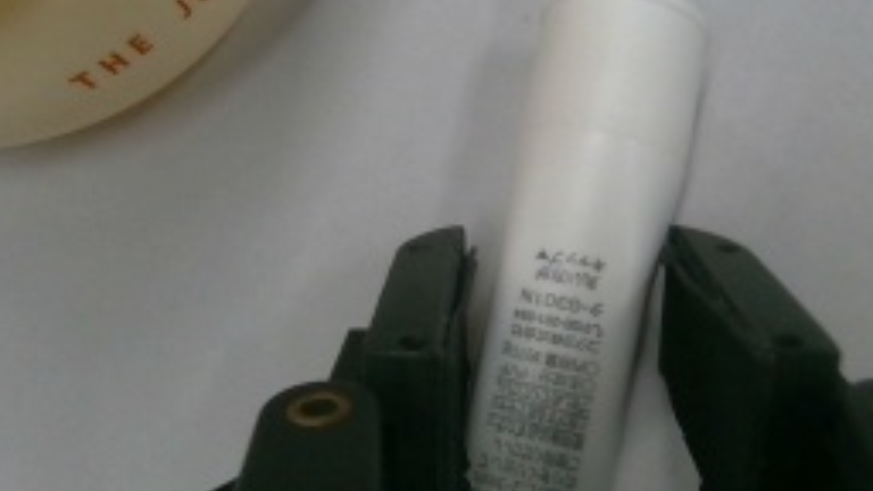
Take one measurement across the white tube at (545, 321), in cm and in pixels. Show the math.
Real size ≈ 1.8 cm
Edges: (493, 311), (640, 341)
Apparent size = sqrt((640 - 493)^2 + (341 - 311)^2) = 150 px
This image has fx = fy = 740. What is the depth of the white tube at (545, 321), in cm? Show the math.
Depth = focal length * real size / apparent size = 740 * 1.8 / 150 = 8.9 cm
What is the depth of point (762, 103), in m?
0.118
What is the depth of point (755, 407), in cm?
6.8
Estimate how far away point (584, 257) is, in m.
0.082
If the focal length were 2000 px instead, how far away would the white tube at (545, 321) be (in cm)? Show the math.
Depth = focal length * real size / apparent size = 2000 * 1.8 / 150 = 24.0 cm
